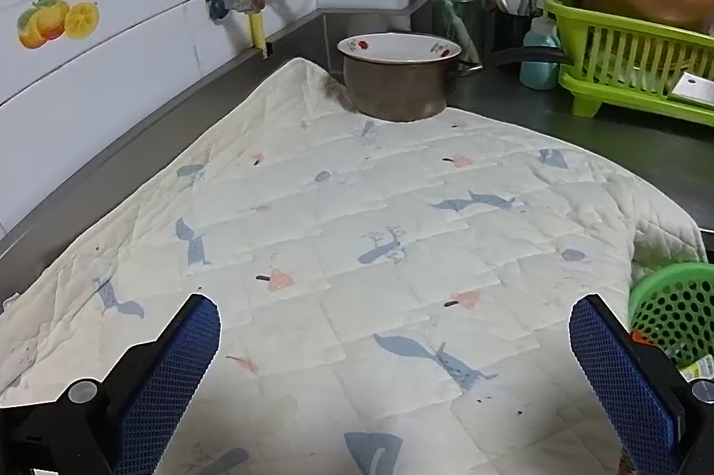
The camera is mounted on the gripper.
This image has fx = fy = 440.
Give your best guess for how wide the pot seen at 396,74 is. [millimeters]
201 mm
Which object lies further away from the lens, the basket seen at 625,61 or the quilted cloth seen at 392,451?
the basket
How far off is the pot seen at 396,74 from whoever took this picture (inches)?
23.3 in
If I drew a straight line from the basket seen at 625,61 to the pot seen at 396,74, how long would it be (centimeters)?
34.1 cm
